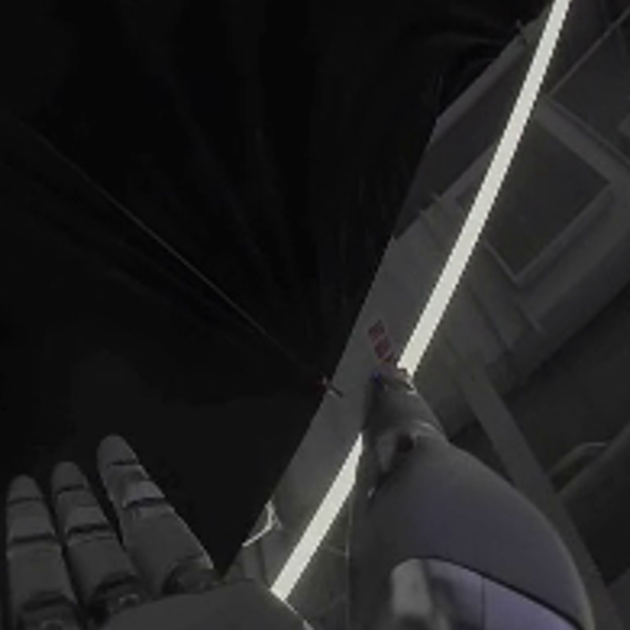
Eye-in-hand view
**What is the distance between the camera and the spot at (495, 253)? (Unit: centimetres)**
238.2

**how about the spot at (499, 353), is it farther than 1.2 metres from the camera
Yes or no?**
Yes

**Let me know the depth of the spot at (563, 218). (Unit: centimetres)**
220.4

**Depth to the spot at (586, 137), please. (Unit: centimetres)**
231.3

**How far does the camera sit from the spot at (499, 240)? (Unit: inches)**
94.0

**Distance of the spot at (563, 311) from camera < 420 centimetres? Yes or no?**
Yes

